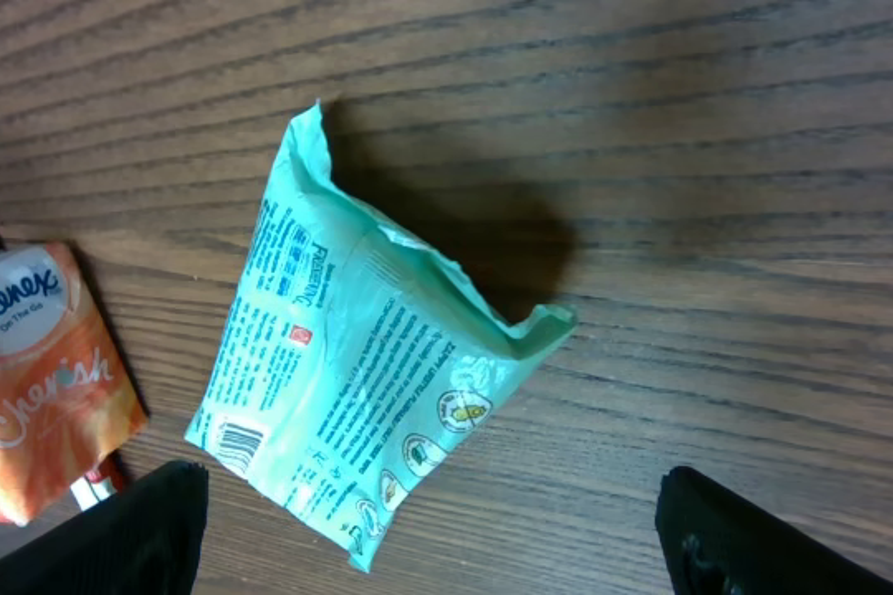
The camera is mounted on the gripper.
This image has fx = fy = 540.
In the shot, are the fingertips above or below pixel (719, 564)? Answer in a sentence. The fingertips appear above pixel (719, 564) in the shot.
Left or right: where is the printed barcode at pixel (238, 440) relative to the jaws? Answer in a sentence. To bring the tool in line with the printed barcode at pixel (238, 440), nudge it left.
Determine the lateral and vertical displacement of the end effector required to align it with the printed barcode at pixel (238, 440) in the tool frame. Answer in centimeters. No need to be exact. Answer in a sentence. The gripper should go 6 centimeters to the left and 4 centimeters down.
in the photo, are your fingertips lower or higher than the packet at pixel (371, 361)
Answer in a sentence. The fingertips are lower in the photo.
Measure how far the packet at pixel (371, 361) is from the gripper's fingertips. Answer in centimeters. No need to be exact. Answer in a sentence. The gap between the jaw tips and the packet at pixel (371, 361) is about 4 centimeters.
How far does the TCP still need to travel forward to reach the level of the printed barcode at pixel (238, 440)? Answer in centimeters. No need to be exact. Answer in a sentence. Counting only the direction the gripper points, the printed barcode at pixel (238, 440) is ahead of the jaw tips by 6 centimeters.
